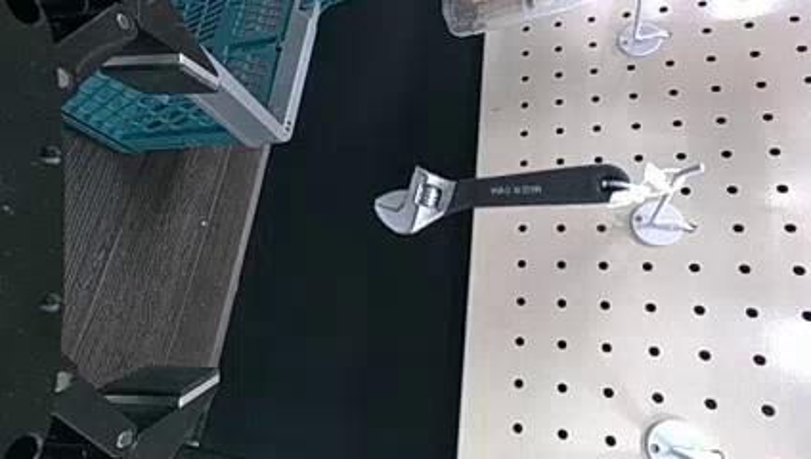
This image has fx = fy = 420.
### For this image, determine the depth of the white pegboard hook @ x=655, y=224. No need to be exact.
30 cm

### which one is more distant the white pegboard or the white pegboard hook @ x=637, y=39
the white pegboard hook

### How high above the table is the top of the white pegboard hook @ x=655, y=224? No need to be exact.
42 cm

